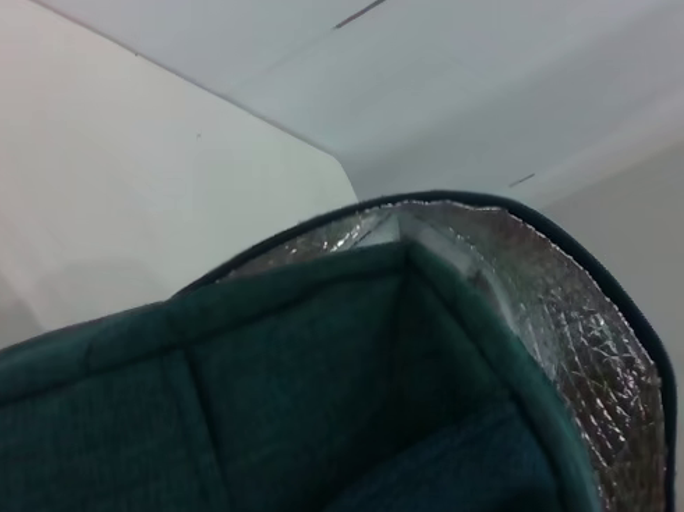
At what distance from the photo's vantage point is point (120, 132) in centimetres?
46.6

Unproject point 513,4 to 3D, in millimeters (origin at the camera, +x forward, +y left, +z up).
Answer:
(656, -130, 191)

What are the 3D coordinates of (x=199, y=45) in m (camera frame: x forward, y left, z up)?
(0.545, 0.090, 0.134)

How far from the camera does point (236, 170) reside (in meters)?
0.601

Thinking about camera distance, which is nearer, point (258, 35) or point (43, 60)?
point (43, 60)

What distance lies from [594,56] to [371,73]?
0.268 metres

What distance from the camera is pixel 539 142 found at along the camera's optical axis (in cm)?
104.0

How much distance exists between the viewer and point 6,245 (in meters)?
0.334

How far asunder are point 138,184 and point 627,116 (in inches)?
30.98

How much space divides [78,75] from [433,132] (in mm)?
480

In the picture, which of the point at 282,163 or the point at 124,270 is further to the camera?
the point at 282,163

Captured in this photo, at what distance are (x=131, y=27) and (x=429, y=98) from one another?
34.3cm

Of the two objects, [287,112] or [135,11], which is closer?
[135,11]

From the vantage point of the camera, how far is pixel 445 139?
904 millimetres

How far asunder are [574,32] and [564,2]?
0.232 feet

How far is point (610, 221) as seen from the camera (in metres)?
1.379

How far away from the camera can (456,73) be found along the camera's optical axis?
743 millimetres

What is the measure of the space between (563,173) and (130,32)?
0.855 m

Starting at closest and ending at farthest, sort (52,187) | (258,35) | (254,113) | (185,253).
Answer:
1. (52,187)
2. (185,253)
3. (258,35)
4. (254,113)

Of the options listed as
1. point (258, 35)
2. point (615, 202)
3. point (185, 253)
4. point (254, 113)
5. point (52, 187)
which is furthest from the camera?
point (615, 202)

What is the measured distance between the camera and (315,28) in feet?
1.896

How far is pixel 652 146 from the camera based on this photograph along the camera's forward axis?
1297 mm

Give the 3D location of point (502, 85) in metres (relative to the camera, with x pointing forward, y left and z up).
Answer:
(0.815, -0.152, 0.162)
